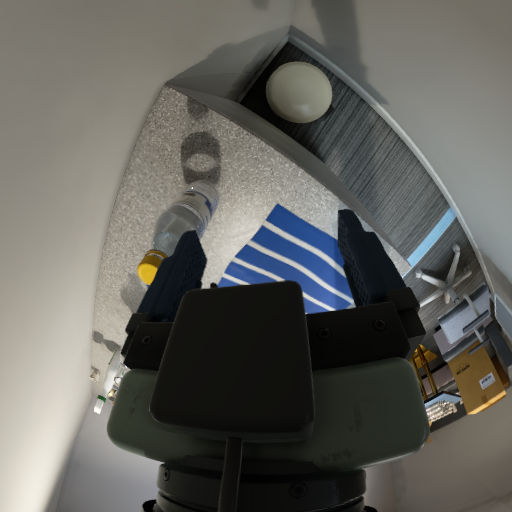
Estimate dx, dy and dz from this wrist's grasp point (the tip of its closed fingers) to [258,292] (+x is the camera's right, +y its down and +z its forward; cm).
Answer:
(-0.8, 2.2, -10.3)

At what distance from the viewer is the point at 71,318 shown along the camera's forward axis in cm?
44.2

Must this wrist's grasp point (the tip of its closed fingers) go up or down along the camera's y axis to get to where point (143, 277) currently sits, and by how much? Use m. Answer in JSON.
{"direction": "down", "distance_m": 0.035}

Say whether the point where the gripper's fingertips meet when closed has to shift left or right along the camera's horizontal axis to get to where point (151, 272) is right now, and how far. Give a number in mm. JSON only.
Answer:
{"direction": "left", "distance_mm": 112}

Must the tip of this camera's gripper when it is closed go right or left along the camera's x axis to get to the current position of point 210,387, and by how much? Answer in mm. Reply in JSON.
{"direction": "left", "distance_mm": 16}

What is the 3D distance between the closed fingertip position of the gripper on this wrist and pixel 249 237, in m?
0.286

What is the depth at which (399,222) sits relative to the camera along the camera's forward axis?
1353 mm

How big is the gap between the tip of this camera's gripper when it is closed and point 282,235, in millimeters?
281

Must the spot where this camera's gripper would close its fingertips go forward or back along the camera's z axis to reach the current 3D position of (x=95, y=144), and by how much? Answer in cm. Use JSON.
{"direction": "forward", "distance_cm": 7.3}

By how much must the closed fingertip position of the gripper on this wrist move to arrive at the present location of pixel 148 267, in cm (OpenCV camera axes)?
(-11.4, 2.5, 5.6)

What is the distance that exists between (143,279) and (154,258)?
0.090 ft

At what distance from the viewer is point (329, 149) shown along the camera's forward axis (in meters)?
1.143

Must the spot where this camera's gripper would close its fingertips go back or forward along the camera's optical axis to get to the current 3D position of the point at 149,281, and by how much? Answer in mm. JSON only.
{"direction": "forward", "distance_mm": 66}

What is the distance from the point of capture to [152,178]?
0.381 metres

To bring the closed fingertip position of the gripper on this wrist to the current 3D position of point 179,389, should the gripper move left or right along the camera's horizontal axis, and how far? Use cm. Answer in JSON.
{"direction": "left", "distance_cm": 2.3}

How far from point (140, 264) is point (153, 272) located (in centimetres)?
1.6

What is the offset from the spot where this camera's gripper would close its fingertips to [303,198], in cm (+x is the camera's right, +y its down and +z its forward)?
(7.4, -8.6, 23.3)

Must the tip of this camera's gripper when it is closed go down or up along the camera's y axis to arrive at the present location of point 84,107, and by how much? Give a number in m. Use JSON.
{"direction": "up", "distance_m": 0.143}

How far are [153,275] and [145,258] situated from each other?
19mm

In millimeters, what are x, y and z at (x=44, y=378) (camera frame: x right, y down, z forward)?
(-507, 294, 340)
